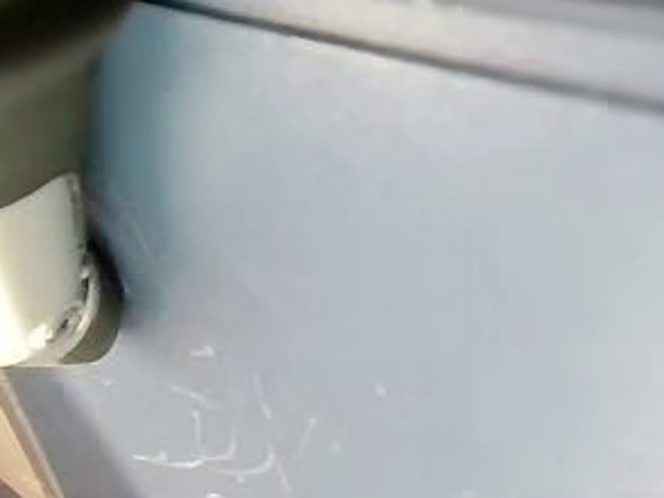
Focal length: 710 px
nearest pick (the spot at 82,406, the spot at 440,399):
The spot at 440,399.
lens-to-spot at 597,48 distance:
4.5 cm.
distance the spot at 452,3 to the spot at 395,130:
1.1 cm.
farthest of the spot at 395,130 and the spot at 216,399:
The spot at 216,399.
the spot at 216,399 → the spot at 372,277 length:
4.0 cm.
